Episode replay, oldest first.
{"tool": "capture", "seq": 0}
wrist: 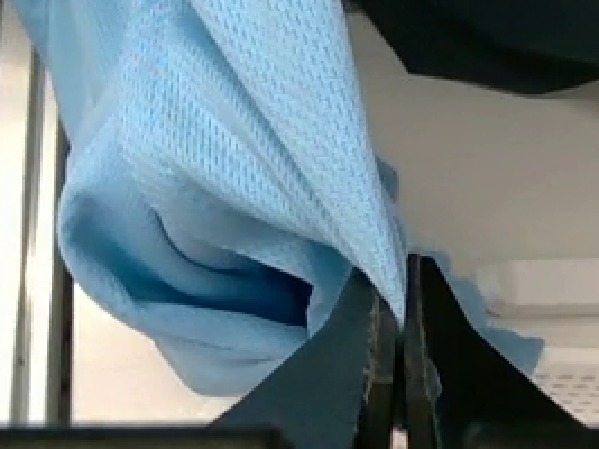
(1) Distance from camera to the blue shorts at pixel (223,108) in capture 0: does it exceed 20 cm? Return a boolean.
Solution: false
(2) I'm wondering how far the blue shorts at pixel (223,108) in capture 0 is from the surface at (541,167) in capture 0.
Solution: roughly 43.8 cm
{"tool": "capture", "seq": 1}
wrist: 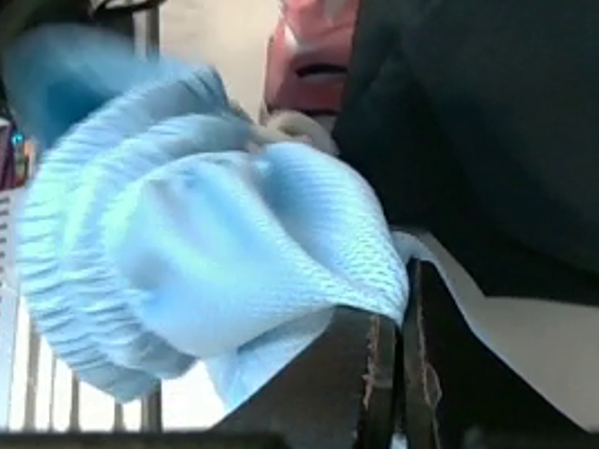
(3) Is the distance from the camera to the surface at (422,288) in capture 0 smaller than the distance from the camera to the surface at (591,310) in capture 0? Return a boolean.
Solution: true
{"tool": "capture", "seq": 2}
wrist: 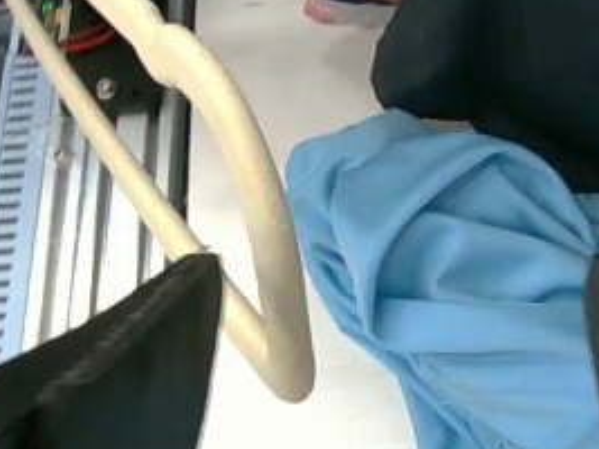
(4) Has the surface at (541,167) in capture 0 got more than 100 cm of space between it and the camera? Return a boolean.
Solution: false
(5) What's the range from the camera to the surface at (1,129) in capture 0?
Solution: roughly 56.6 cm
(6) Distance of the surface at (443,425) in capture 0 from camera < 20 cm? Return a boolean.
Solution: true
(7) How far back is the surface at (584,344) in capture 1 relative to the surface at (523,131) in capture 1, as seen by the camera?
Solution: roughly 17.0 cm
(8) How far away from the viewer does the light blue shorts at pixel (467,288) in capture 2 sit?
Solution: roughly 41.0 cm
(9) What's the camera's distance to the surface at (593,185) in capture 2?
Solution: roughly 50.6 cm
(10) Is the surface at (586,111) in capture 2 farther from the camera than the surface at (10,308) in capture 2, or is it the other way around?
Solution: the surface at (10,308) in capture 2
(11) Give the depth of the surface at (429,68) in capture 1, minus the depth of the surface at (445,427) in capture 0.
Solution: 25.8 cm
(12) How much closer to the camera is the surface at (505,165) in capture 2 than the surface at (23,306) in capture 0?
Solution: 11.2 cm
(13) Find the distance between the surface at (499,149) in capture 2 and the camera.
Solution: roughly 40.5 cm
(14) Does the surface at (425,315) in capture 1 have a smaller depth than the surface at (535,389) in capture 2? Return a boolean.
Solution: true
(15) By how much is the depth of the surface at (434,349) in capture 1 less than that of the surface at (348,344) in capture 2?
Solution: 43.6 cm
